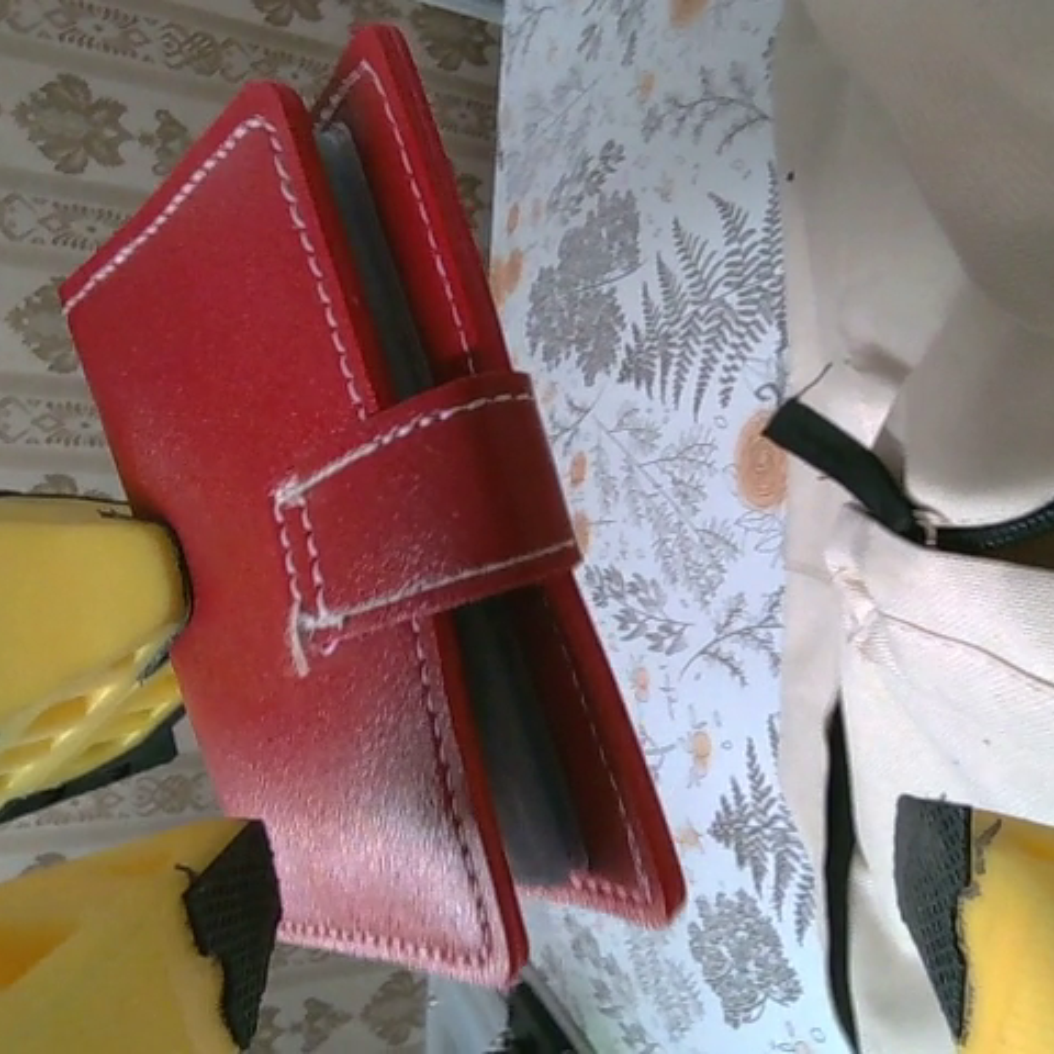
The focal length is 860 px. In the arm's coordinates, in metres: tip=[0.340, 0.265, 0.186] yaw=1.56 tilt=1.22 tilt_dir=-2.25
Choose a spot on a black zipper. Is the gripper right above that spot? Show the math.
Black zipper: pixel (811, 438)
Where the gripper would land: (659, 846)
Offset right in the picture: about -0.053 m (measured in the arm's xy plane; from this camera angle, the point appears right of the landing spot)
Offset up in the picture: about 0.069 m
Picture right, in the arm's axes = (cos(yaw), sin(yaw)) = (cos(1.56), sin(1.56)) = (0.011, 1.000)
Picture up, in the arm's axes = (-sin(yaw), cos(yaw)) = (-1.000, 0.011)
Move = offset right * picture right + offset up * picture up = -0.053 * (0.011, 1.000) + 0.069 * (-1.000, 0.011) = (-0.070, -0.052) m
Goal = tip + move = (0.340, 0.265) + (-0.070, -0.052) = (0.270, 0.213) m
Length of the move = sqrt((-0.070)^2 + (-0.052)^2) = 0.087 m
Lined up (within 0.02 m)? 0.087 >= 0.02, so no
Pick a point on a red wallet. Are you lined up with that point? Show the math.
Red wallet: pixel (339, 510)
Where the gripper would land: (659, 846)
Offset right in the picture: about -0.014 m
Offset up in the picture: about 0.039 m
Picture right, in the arm's axes = (cos(yaw), sin(yaw)) = (cos(1.56), sin(1.56)) = (0.011, 1.000)
Picture up, in the arm's axes = (-sin(yaw), cos(yaw)) = (-1.000, 0.011)
Move = offset right * picture right + offset up * picture up = -0.014 * (0.011, 1.000) + 0.039 * (-1.000, 0.011) = (-0.039, -0.014) m
Goal = tip + move = (0.340, 0.265) + (-0.039, -0.014) = (0.301, 0.251) m
Length of the move = sqrt((-0.039)^2 + (-0.014)^2) = 0.041 m
Lined up (within 0.02 m)? 0.041 >= 0.02, so no
